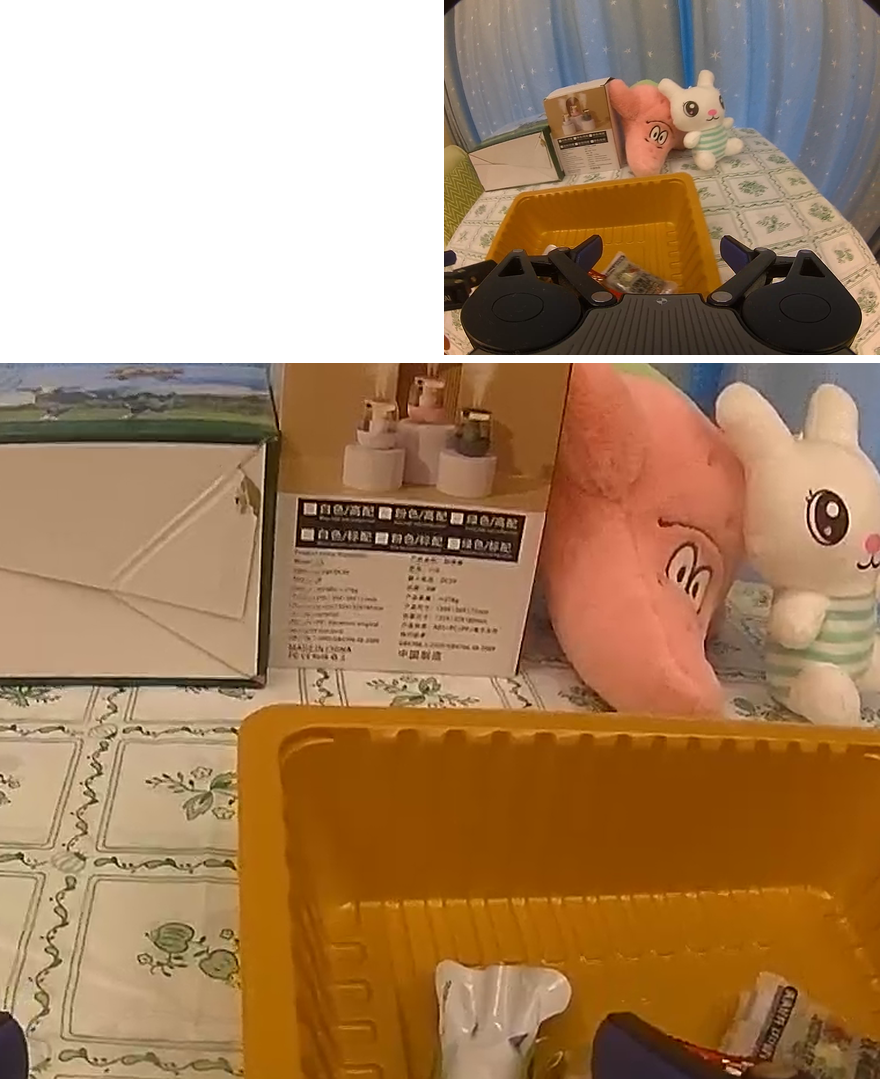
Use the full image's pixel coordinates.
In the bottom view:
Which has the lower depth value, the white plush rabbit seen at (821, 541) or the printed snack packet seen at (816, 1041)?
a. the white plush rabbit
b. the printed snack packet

b. the printed snack packet

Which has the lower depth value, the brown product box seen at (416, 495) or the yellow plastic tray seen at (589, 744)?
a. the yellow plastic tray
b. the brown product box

a. the yellow plastic tray

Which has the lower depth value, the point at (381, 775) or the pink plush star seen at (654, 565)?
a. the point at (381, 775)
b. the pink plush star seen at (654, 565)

a. the point at (381, 775)

